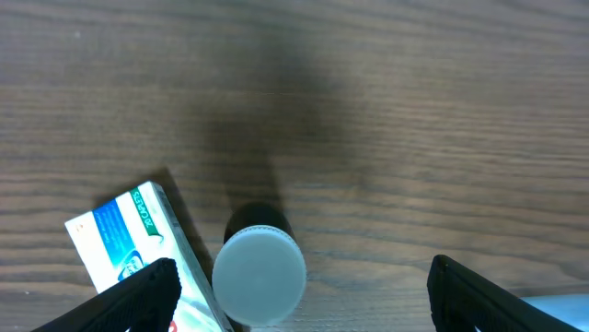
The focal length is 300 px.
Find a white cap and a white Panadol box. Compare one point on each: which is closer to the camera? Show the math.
White cap: pixel (259, 268), depth ≈ 9.0 cm
White Panadol box: pixel (127, 234), depth ≈ 16.6 cm
Depths: 9.0 < 16.6
Closer to the camera: white cap
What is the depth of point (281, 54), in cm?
22.6
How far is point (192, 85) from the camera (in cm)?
21.5
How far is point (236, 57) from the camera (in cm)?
22.2
